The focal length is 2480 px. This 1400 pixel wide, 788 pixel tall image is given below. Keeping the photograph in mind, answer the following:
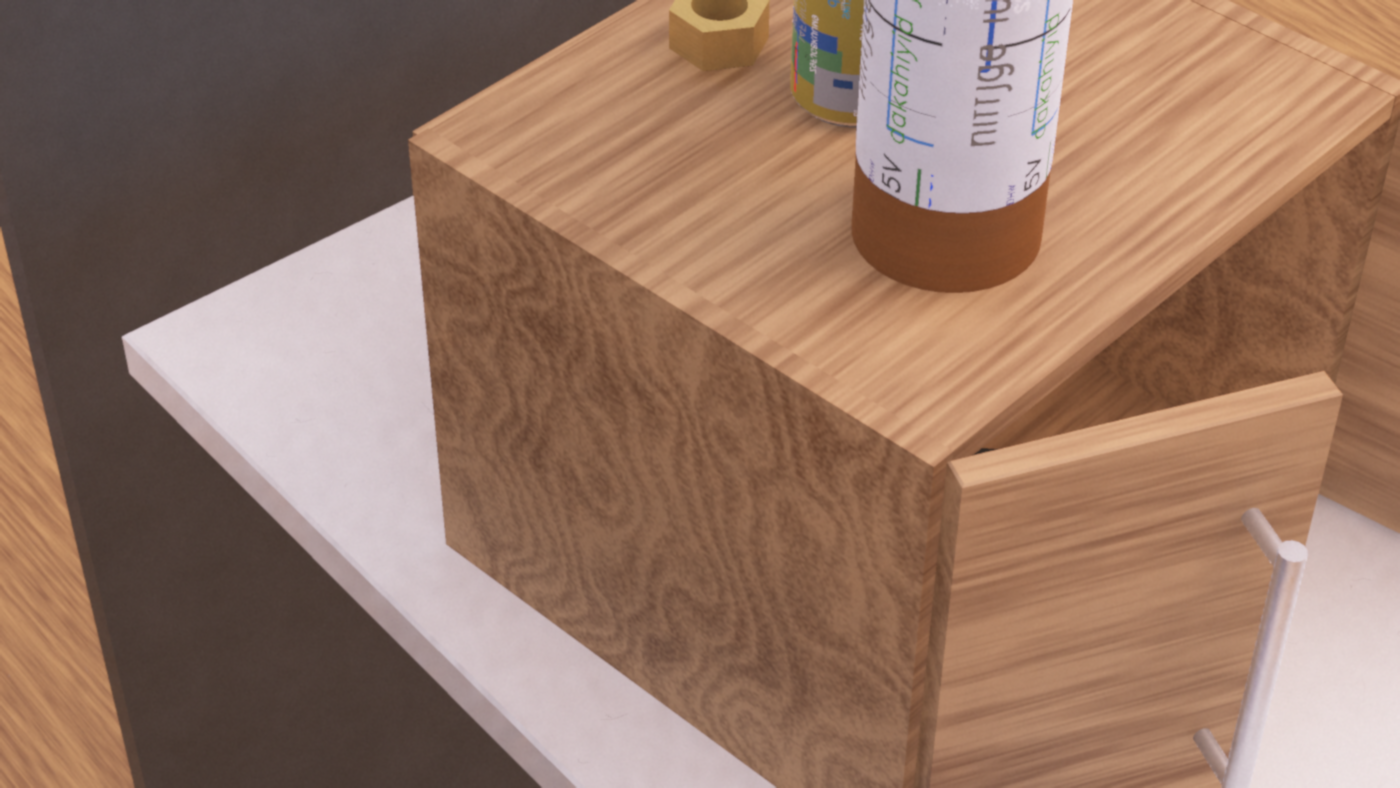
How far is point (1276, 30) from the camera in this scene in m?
1.092

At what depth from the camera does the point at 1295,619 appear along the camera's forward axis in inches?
45.76

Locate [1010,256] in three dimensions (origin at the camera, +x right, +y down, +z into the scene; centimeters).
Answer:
(12.0, -5.3, 95.7)

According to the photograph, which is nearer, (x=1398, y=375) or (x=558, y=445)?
(x=558, y=445)

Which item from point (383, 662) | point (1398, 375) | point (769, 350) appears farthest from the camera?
point (383, 662)

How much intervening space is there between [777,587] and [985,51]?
0.244 metres

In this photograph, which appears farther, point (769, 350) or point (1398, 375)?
point (1398, 375)

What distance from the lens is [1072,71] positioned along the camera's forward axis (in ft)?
3.508

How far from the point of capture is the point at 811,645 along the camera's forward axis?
100.8cm

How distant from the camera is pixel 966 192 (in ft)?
3.041

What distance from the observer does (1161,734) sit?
1.030m

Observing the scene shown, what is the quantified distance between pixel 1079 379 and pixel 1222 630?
0.958ft

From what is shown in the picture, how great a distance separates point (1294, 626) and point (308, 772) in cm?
85.0

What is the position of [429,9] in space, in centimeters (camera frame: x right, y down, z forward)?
(-15.9, -22.6, 145.4)

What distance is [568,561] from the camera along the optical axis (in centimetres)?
111.7

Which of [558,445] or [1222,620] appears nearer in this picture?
[1222,620]

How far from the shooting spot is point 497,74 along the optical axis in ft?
4.990

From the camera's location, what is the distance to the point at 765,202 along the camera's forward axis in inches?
39.43

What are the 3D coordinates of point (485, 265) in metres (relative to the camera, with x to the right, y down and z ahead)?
(-0.090, -0.054, 1.037)

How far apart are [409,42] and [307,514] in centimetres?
36.4

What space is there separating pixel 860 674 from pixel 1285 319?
0.311 meters

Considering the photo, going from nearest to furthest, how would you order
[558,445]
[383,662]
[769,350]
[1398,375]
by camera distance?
[769,350], [558,445], [1398,375], [383,662]

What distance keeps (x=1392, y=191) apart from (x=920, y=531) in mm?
318
